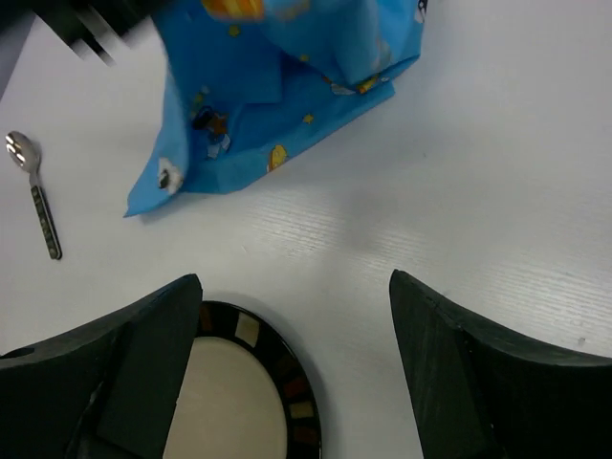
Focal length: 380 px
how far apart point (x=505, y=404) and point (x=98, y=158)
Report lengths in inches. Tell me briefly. approx 20.5 inches
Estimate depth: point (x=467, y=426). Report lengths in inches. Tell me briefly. About 3.1 inches from the camera.
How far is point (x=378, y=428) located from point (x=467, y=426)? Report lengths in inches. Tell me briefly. Approximately 9.4 inches.
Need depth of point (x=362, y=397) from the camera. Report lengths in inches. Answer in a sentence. I'd say 11.7 inches.
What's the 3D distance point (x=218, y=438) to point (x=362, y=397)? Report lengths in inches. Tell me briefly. Around 5.3 inches, point to point.
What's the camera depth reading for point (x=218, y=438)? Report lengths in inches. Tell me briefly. Close to 12.9 inches.
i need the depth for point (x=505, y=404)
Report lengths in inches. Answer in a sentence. It's roughly 2.5 inches from the lens.
